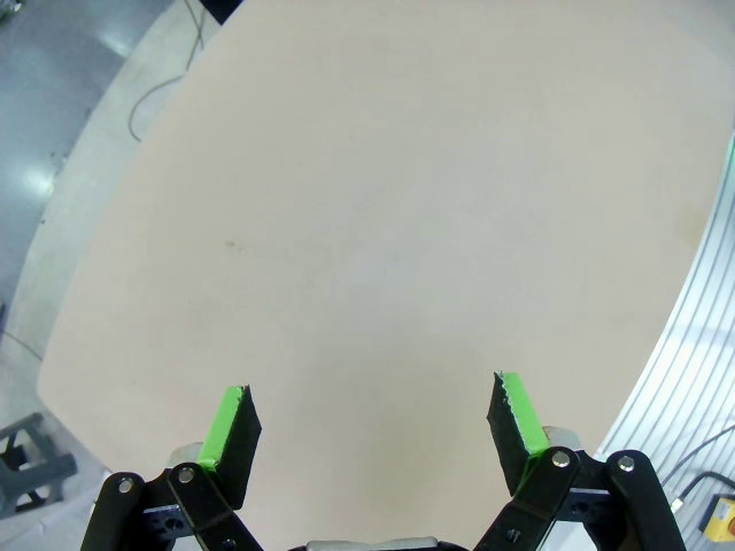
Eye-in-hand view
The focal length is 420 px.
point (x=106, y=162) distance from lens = 141.6 cm
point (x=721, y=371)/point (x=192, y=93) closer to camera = Point (x=192, y=93)
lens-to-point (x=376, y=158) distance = 39.5 cm
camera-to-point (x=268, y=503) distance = 39.2 cm
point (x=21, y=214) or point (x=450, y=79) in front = Point (x=450, y=79)
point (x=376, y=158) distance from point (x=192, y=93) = 23.0 cm
